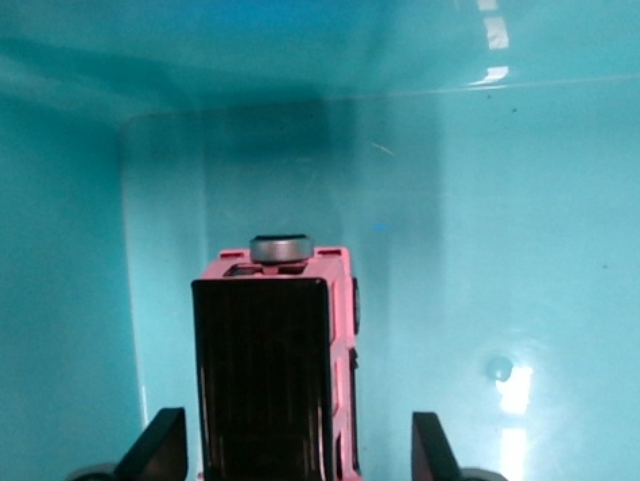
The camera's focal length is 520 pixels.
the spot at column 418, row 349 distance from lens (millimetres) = 205
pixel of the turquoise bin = column 574, row 189
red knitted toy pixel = red knitted toy not visible
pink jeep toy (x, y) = column 272, row 376
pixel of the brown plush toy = no brown plush toy in view
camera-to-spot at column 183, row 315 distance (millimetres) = 218
